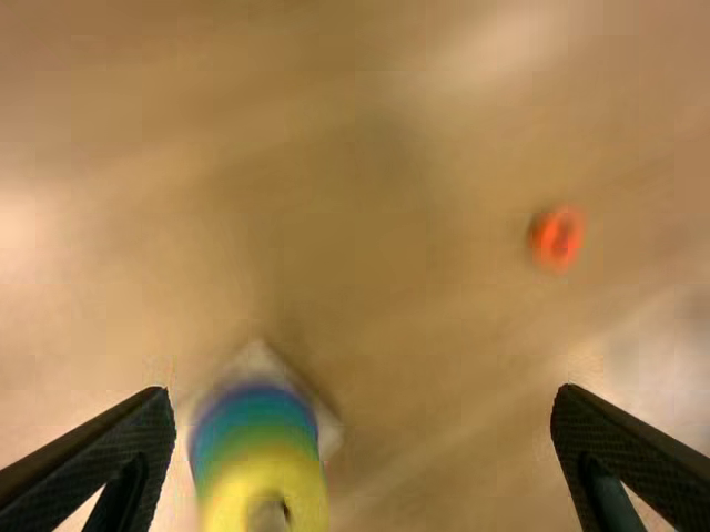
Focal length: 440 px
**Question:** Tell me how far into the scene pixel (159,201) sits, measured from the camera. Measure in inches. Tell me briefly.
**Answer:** I'd estimate 11.9 inches.

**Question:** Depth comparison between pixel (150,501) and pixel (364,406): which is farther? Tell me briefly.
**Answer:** It's pixel (364,406).

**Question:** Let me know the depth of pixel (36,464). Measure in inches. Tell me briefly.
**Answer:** It's roughly 2.4 inches from the lens.

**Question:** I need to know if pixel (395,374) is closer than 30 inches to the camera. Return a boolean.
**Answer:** true

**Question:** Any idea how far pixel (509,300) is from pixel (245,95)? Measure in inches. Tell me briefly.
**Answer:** They're about 10.8 inches apart.

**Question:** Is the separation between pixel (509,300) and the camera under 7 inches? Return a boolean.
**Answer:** false

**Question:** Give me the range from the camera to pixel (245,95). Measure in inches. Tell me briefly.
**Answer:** It's about 13.0 inches away.

